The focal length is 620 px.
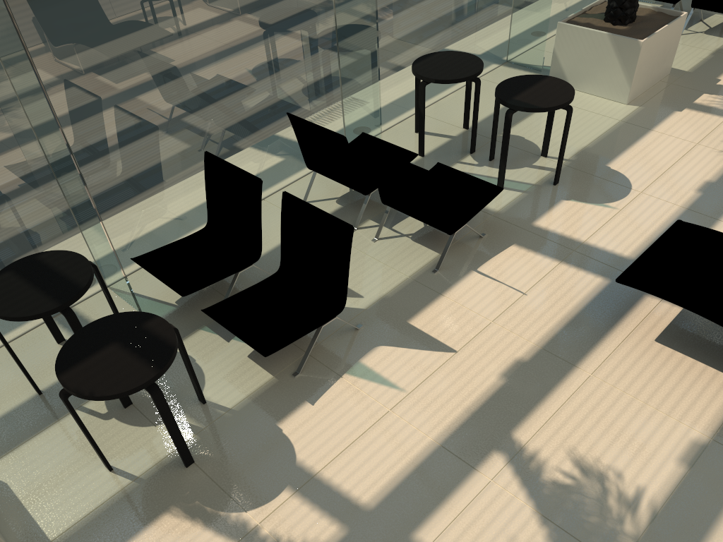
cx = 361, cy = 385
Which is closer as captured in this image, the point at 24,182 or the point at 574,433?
the point at 574,433

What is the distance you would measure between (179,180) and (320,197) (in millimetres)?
1340

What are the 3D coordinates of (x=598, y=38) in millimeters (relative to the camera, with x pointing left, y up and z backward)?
(-2521, 3696, -6552)

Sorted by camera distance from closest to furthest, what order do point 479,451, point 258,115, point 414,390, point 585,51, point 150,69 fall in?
point 479,451
point 414,390
point 150,69
point 258,115
point 585,51

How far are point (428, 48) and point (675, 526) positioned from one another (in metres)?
5.47

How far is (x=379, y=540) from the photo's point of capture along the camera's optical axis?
347 centimetres

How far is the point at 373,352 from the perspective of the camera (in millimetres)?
4454

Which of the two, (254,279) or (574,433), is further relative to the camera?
(254,279)

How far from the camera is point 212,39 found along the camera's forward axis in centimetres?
474

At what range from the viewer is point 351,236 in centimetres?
403

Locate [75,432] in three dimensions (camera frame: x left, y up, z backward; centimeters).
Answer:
(192, -31, -413)

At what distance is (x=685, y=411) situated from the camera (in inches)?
155

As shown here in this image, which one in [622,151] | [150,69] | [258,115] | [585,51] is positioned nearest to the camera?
[150,69]

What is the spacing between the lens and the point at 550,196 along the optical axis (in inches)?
222

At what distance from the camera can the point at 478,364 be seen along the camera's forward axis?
4.32 m

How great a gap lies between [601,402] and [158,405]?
2.77 m

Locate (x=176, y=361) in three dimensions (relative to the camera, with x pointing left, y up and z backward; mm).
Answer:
(1360, 175, -4516)

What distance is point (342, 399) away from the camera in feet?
13.7

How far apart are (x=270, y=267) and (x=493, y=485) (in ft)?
8.88

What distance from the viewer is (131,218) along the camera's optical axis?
4997 mm

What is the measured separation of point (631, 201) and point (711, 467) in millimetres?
2861

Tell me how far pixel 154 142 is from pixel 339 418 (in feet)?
8.84

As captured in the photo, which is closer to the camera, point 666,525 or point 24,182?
point 666,525
